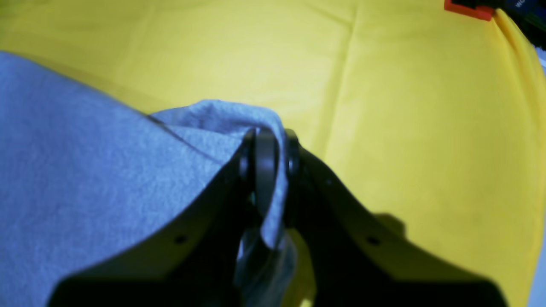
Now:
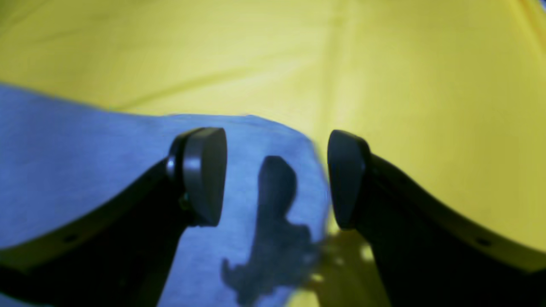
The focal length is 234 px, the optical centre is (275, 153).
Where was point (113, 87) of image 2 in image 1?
[138, 92]
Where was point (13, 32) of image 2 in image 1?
[53, 29]
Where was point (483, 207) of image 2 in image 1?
[445, 240]
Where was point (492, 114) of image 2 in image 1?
[463, 160]
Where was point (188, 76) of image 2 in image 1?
[206, 91]
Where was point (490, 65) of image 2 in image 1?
[467, 117]
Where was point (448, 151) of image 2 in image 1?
[421, 187]
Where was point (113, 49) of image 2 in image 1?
[142, 58]
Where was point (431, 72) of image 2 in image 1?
[416, 117]
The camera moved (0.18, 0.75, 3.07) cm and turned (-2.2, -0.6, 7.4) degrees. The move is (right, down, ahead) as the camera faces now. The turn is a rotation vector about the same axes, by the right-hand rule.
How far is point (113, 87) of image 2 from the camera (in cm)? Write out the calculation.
Match in image 1: (138, 92)
Lens distortion: small
With the camera's turn undone = (138, 92) rotated by (2.2, 0.6, -7.4) degrees = (133, 101)
Shift in x = 133 − 113 = 20 px
Pixels from centre = 133 − 275 = -142 px
Depth = (focal length × move right − pixels from centre × move ahead) ÷ shift = (234 × 0.18 − (-142) × 3.07) ÷ 20 = (42.12 − (-435.94)) ÷ 20 = 478.06 ÷ 20 = 23.9 cm
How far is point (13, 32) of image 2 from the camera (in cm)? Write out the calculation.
Match in image 1: (53, 29)
Lens distortion: too large to triangulate
Depth by eye ≈ 27.0 cm
